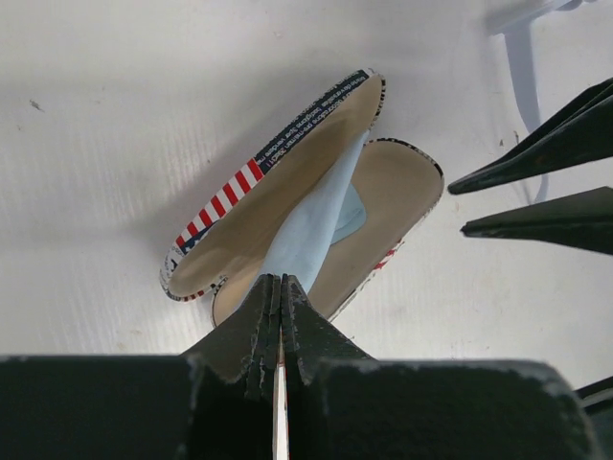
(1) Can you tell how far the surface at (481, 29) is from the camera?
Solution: 0.292 m from the camera.
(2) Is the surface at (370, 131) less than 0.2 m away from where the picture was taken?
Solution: no
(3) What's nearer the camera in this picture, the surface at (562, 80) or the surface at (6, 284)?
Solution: The surface at (6, 284), it seems.
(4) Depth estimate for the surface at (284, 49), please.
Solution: I'd estimate 0.240 m.
